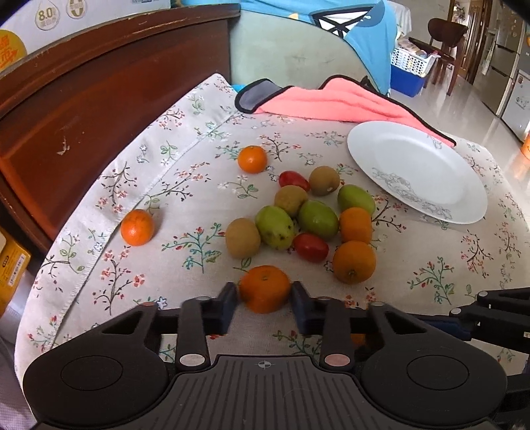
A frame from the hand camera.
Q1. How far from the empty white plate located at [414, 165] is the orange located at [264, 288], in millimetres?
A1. 253

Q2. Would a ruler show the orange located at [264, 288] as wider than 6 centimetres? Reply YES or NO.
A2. NO

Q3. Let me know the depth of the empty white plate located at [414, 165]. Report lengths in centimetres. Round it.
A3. 26

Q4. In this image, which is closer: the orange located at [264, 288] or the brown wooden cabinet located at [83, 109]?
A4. orange

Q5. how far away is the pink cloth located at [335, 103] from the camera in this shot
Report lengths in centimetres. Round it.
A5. 33

